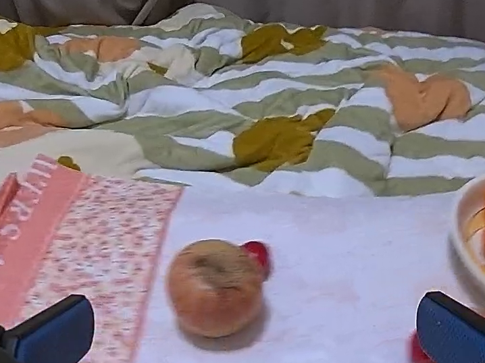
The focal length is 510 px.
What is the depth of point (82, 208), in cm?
49.9
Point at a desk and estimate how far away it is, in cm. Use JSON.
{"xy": [320, 361], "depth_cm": 35.0}
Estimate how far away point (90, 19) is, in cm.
140.4
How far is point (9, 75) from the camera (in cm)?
101.4
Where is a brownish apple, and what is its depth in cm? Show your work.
Pixel: (216, 289)
Opposite edges: (165, 285), (263, 293)
Span in the image = √((263 - 165)² + (293 - 285)²) = 98 px
Real span ≈ 6.9 cm
Distance from the camera = focal length × real span / span in the image = 510 × 6.9 / 98 = 35.9 cm
